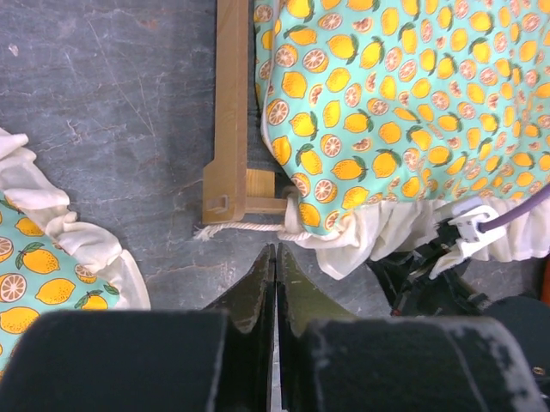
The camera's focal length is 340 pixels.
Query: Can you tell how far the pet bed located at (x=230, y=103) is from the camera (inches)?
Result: 11.4
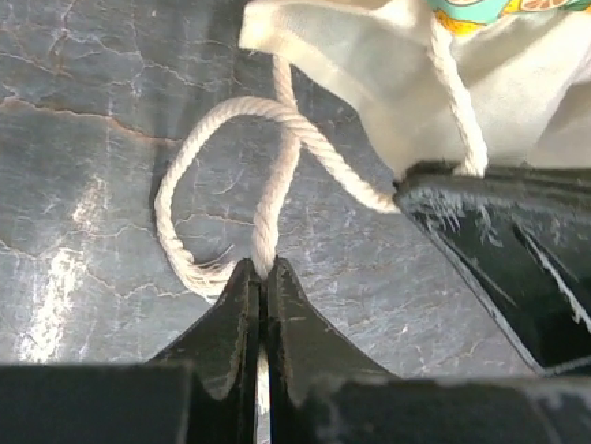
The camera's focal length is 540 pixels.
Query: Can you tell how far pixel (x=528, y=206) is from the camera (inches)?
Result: 6.1
